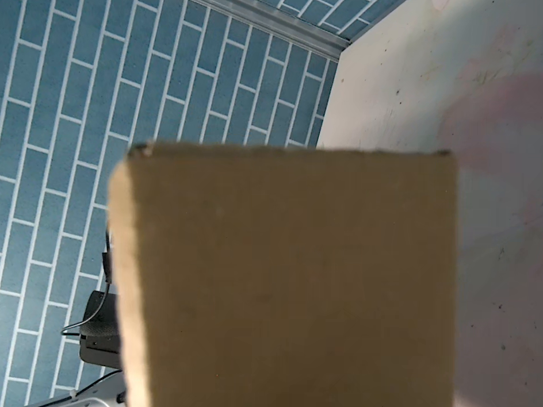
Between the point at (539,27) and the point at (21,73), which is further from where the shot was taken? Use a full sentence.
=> Of the two, the point at (21,73) and the point at (539,27), the farther is the point at (21,73).
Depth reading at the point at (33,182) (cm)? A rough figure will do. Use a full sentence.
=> The estimated depth of the point at (33,182) from the camera is 71cm.
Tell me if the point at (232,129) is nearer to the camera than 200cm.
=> yes
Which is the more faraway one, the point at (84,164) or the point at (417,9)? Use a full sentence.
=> When the point at (84,164) and the point at (417,9) are compared by camera distance, the farther is the point at (84,164).
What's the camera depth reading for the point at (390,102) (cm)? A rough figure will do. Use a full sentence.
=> Relative to the camera, the point at (390,102) sits at a depth of 52cm.
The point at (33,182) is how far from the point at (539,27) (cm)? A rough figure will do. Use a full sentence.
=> Measured point to point, the point at (539,27) and the point at (33,182) are 75cm apart.
